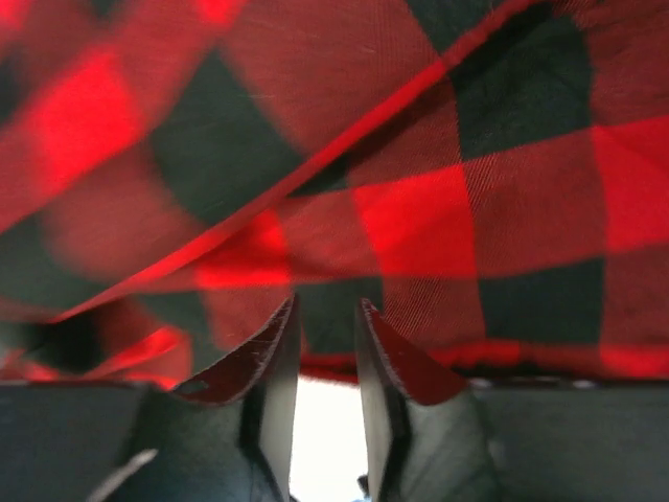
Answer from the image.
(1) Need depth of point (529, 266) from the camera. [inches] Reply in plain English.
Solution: Point (529, 266) appears at a camera distance of 5.7 in.
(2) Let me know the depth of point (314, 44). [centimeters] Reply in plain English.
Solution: The distance between the lens and point (314, 44) is 13.5 cm.
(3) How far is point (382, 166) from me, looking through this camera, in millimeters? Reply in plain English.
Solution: The range from the camera to point (382, 166) is 150 mm.
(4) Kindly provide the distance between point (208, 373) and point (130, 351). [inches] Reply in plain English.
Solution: Straight-line distance, point (208, 373) to point (130, 351): 6.1 in.
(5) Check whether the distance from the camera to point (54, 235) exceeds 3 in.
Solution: Yes
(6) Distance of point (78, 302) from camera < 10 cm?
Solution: No
